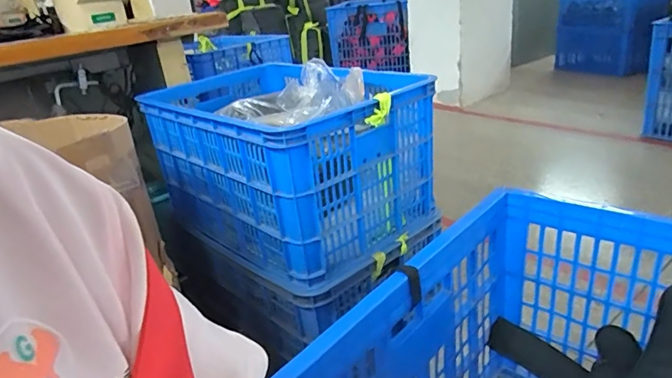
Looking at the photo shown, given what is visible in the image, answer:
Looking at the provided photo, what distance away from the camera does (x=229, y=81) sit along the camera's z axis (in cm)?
135.0

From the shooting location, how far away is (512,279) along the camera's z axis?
0.902 metres

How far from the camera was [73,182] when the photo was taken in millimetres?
231

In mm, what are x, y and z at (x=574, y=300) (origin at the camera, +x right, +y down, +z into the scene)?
(424, 198, 844)

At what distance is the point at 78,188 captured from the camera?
232 mm

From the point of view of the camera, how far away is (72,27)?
1.143 meters

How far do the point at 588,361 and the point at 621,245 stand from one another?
0.243 m

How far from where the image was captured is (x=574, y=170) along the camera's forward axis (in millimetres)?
1871

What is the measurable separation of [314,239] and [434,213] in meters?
0.332

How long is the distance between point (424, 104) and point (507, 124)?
1495mm

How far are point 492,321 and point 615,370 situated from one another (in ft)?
0.706

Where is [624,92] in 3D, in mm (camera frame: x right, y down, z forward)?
(1510, -508, 2484)

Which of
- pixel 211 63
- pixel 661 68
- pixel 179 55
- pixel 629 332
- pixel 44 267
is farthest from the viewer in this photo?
pixel 661 68

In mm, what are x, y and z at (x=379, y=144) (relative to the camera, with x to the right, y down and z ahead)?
(79, -82, 871)

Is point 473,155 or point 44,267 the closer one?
point 44,267

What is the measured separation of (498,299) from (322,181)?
1.412 feet

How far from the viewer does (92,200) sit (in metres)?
0.235

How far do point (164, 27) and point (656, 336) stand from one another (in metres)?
1.169

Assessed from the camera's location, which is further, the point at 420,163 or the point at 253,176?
the point at 420,163

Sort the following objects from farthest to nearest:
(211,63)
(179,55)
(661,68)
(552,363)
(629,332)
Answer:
(661,68) → (211,63) → (179,55) → (552,363) → (629,332)

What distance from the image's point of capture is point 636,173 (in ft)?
5.844

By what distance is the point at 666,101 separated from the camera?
1.947m

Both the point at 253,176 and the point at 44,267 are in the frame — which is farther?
the point at 253,176
